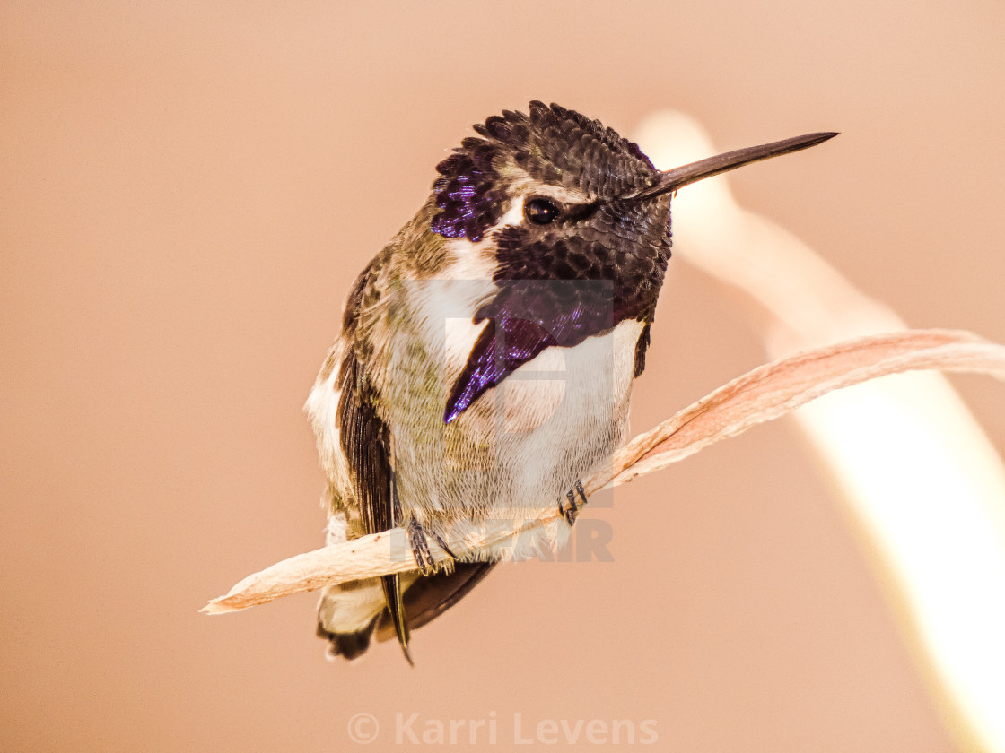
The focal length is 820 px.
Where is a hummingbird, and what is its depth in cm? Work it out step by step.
Pixel: (491, 353)
Endpoints: (329, 654), (616, 133)
Span in pixels = √((616 - 329)² + (654 - 133)²) = 595 px
Real span ≈ 5.0 cm
Distance = focal length · real span / span in pixels = 820 · 5.0 / 595 = 6.9 cm
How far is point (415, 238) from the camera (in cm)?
7.1
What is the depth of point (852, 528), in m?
0.074
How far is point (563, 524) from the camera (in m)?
0.072
